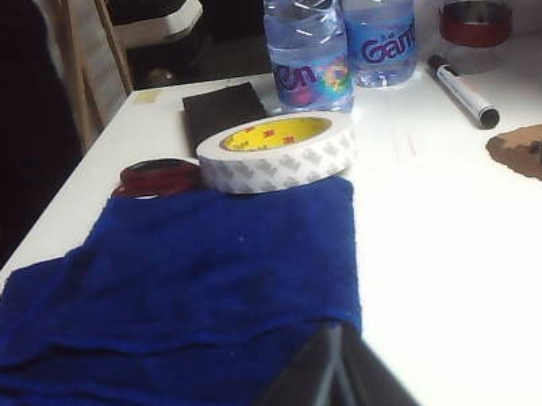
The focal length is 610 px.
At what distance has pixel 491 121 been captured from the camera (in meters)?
0.467

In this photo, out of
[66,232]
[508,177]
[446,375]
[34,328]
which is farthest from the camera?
[66,232]

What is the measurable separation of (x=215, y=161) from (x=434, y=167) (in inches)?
6.17

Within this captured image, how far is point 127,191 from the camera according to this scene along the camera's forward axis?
1.572 ft

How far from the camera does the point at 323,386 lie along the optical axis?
8.1cm

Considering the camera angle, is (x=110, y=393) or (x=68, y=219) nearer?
(x=110, y=393)

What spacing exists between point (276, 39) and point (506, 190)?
0.226m

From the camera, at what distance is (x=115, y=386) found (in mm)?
309

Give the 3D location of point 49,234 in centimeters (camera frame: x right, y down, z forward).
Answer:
(-16.2, 2.3, 47.3)

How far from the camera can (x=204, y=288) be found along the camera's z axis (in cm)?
34.5

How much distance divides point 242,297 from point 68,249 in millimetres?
171

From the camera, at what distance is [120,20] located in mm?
2835

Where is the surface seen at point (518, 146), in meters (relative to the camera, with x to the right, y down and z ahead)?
(0.181, -0.041, 0.433)

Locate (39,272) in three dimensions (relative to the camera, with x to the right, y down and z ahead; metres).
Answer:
(-0.148, 0.045, 0.416)

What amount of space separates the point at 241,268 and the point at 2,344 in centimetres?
13.3

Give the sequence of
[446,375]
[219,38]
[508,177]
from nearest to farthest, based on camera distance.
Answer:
1. [446,375]
2. [508,177]
3. [219,38]

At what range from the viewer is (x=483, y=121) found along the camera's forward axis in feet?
1.532

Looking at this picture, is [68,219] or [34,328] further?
[68,219]

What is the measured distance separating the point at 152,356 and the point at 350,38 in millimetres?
371

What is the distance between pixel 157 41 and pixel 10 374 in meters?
2.665

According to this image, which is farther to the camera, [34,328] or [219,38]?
[219,38]

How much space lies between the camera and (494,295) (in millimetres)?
321

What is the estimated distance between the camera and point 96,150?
59.0 centimetres
